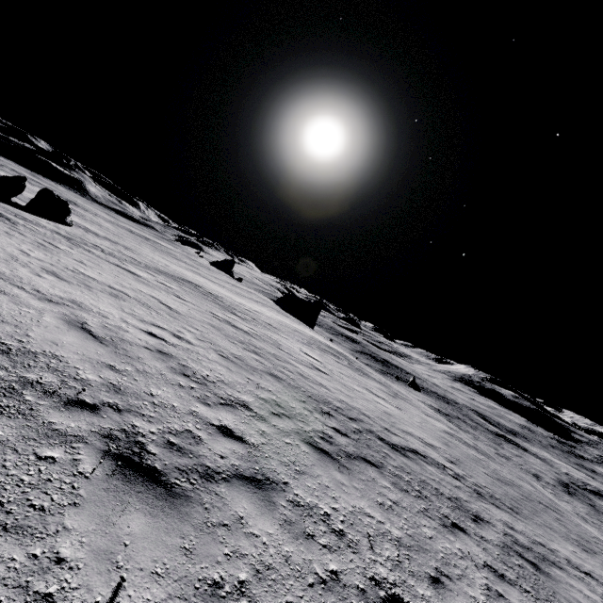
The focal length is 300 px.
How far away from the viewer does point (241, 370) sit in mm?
9086

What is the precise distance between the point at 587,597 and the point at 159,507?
33.4 feet

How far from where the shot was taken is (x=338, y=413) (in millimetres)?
10188

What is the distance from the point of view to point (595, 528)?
49.0 m

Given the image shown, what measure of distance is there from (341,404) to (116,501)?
363 inches

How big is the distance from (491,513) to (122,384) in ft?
35.3

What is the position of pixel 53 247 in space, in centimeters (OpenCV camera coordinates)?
(-1049, -229, 1274)

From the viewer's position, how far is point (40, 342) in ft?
16.8

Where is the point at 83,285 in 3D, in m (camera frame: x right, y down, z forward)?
(-6.84, -0.52, 9.45)

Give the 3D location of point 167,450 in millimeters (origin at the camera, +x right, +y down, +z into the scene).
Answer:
(-1866, 2076, 4191)

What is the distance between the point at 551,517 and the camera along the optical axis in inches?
512

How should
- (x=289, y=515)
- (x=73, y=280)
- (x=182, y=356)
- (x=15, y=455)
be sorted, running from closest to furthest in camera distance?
(x=15, y=455) → (x=289, y=515) → (x=182, y=356) → (x=73, y=280)

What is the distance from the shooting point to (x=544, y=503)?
50.2ft

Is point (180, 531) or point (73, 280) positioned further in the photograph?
point (73, 280)

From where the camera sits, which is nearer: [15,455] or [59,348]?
[15,455]

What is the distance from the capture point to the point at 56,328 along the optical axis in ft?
19.1

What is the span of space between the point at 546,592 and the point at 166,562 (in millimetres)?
7949

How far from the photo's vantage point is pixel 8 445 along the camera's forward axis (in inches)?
122

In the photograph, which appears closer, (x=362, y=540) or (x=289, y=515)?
(x=289, y=515)

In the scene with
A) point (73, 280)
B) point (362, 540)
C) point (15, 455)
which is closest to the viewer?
point (15, 455)

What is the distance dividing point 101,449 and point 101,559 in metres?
1.35

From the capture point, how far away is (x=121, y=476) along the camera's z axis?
11.2 feet

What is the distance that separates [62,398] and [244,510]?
2.89 metres
